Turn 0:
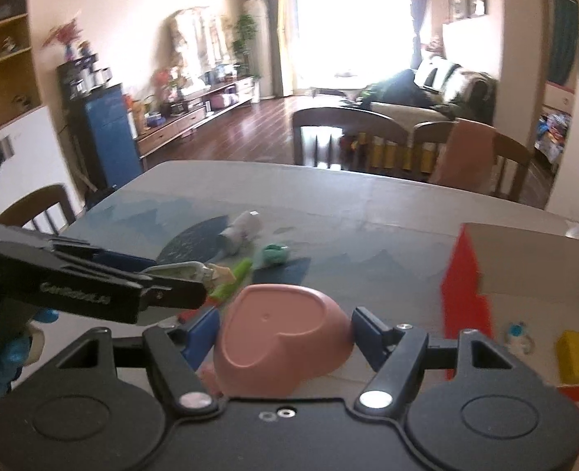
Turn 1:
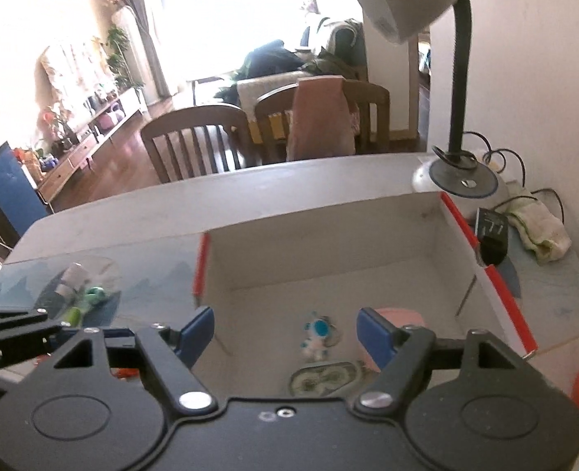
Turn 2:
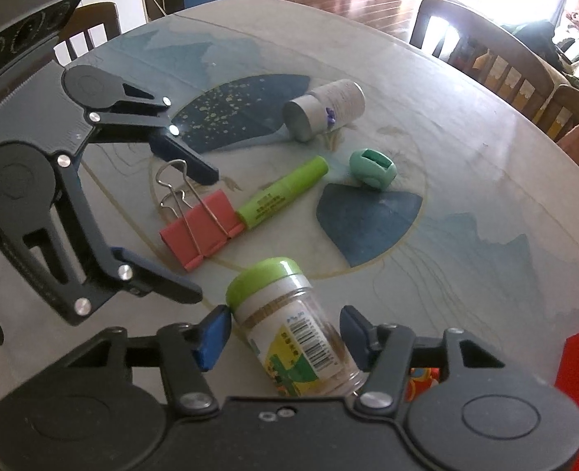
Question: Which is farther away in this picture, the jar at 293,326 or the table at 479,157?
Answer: The table.

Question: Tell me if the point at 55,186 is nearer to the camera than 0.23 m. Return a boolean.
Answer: true

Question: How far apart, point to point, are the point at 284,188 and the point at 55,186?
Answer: Estimated: 0.147 m.

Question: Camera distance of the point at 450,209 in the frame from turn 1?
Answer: Roughly 0.293 m.

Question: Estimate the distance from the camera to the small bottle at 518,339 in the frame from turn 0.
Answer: Depth: 0.266 m.

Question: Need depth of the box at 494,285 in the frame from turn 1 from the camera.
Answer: 0.218 m.

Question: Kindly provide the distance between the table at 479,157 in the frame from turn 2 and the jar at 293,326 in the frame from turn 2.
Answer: Roughly 0.268 m in a straight line.

